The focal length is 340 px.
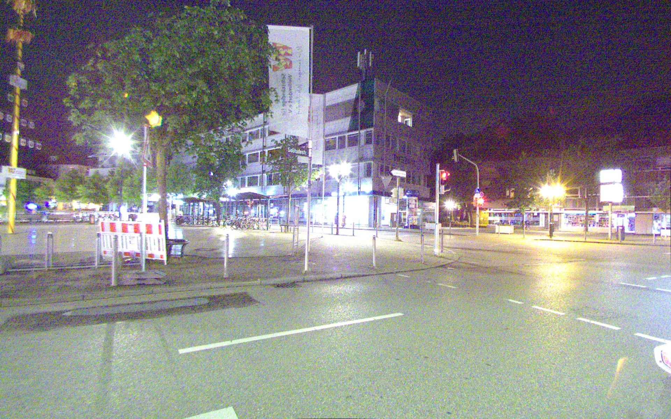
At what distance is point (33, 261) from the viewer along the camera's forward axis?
8.43 m

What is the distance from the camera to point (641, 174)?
42.0 meters

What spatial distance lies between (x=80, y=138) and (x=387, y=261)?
8680 millimetres

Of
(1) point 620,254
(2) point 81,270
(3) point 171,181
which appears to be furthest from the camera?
(3) point 171,181

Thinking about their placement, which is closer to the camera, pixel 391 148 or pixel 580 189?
pixel 391 148

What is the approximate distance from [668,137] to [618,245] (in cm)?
3716

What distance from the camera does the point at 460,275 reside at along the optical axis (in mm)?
8448

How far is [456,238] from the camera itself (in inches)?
844

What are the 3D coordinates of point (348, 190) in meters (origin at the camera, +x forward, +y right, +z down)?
(39.78, 1.16, -2.36)

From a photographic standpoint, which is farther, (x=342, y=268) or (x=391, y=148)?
(x=391, y=148)

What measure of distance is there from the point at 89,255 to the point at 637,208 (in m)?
54.7

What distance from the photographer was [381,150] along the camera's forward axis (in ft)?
128

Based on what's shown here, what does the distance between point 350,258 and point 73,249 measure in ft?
28.9

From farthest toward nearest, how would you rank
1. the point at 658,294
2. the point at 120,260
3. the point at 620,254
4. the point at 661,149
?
the point at 661,149 > the point at 620,254 > the point at 120,260 > the point at 658,294

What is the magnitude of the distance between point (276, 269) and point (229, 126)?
480 cm

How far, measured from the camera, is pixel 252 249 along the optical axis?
40.0 feet

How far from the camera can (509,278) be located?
318 inches

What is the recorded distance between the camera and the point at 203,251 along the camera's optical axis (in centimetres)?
1100

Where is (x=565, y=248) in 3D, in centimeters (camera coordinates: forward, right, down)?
(1657, 1094, 170)

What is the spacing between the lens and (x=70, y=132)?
322 inches

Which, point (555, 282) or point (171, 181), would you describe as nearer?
point (555, 282)

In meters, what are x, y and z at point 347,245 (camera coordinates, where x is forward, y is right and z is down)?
(14.61, 0.41, 1.37)

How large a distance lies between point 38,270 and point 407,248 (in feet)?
38.3
